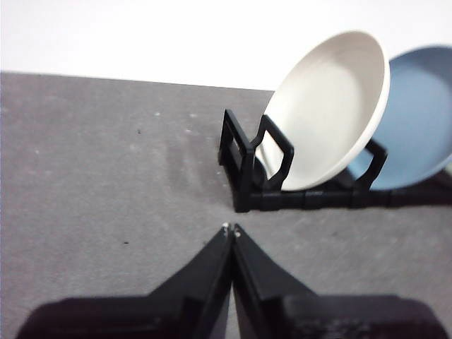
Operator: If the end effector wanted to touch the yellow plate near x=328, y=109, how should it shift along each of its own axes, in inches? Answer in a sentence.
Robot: It needs 4.8 inches right, 0.1 inches up and 11.2 inches forward.
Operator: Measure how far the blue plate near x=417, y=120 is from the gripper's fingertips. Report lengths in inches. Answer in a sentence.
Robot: The blue plate near x=417, y=120 is 15.0 inches away.
